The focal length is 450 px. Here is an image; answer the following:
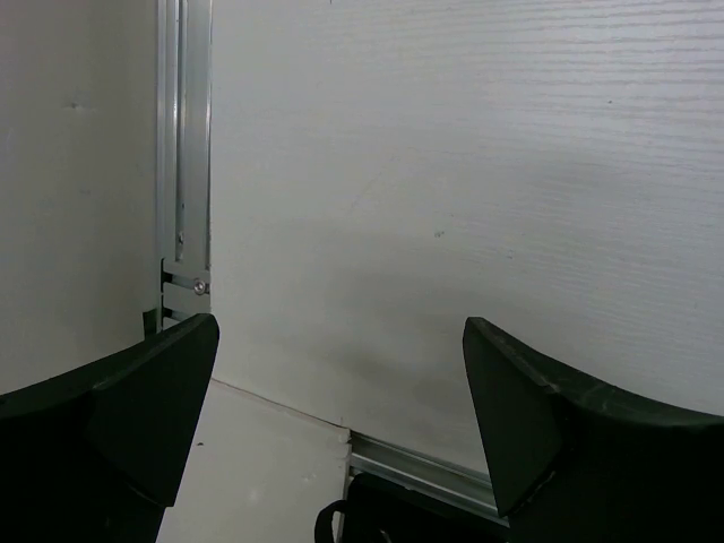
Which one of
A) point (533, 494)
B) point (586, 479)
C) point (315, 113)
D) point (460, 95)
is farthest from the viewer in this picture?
point (315, 113)

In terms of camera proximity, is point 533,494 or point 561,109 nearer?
point 533,494

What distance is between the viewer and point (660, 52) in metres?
0.18

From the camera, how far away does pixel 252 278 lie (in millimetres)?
293

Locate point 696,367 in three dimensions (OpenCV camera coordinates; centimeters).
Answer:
(15.6, 4.1, 19.9)

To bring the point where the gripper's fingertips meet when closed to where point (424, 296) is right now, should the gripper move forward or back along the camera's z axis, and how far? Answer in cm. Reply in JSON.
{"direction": "forward", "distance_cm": 9.6}

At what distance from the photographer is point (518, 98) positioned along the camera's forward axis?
0.21 meters

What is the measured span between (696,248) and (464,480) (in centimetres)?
17.0

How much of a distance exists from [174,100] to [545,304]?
0.923 ft

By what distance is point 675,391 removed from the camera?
0.671ft

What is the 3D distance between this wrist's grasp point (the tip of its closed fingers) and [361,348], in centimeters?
12.3

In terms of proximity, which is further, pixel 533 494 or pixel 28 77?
pixel 28 77

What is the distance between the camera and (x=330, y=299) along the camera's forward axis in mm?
271

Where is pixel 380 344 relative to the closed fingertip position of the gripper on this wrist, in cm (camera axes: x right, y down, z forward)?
(2.1, 2.4, 11.4)

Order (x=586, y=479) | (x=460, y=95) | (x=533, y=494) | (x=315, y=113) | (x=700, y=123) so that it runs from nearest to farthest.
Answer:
(x=586, y=479) < (x=533, y=494) < (x=700, y=123) < (x=460, y=95) < (x=315, y=113)

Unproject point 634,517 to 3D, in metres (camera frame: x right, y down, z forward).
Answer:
(0.040, 0.034, 0.062)

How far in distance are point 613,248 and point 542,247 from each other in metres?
0.03

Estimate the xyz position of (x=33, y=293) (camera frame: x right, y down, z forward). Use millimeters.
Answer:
(-221, 12, 303)

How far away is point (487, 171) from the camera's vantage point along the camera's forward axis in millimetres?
219

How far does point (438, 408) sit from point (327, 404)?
73 mm

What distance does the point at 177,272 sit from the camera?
0.35 meters

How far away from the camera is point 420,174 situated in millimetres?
233

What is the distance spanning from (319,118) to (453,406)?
0.591ft

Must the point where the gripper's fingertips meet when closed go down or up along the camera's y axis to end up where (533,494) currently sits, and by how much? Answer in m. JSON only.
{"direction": "down", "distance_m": 0.029}

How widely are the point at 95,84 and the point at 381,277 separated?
0.793 ft

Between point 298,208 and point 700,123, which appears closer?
point 700,123

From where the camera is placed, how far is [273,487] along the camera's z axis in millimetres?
316
